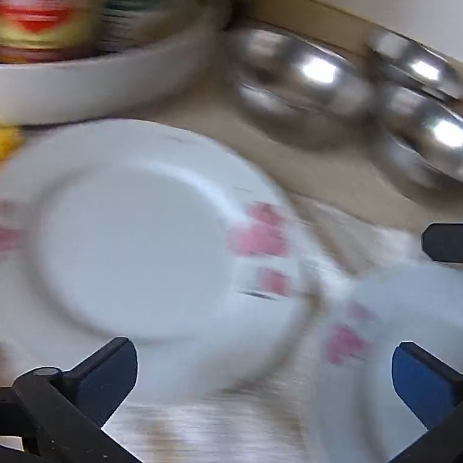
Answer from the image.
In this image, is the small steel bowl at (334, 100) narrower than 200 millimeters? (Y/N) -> Y.
